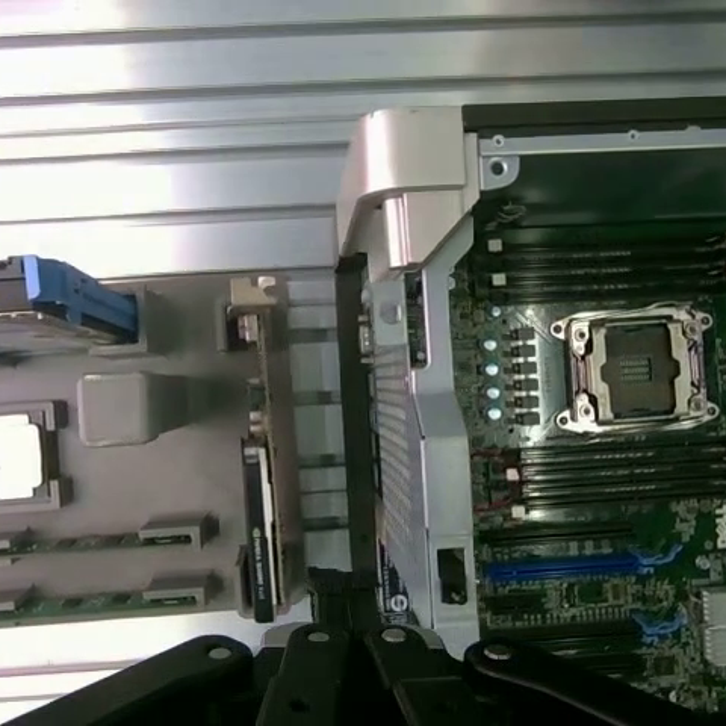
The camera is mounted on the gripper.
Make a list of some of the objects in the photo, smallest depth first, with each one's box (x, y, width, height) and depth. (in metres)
gray plastic block: [77, 372, 85, 74], 0.232 m
gray plastic block: [138, 514, 80, 35], 0.346 m
gray plastic block: [142, 575, 71, 33], 0.347 m
gray plastic block: [89, 289, 86, 69], 0.357 m
metal CPU socket: [551, 306, 167, 128], 0.362 m

